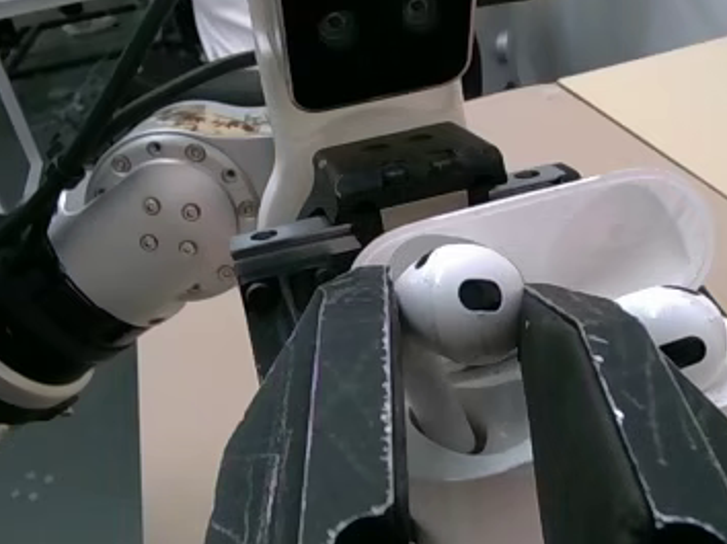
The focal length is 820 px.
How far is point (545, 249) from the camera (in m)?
0.125
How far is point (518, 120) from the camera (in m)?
0.712
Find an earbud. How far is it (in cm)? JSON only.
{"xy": [684, 323], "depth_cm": 11.5}
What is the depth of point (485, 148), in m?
0.171
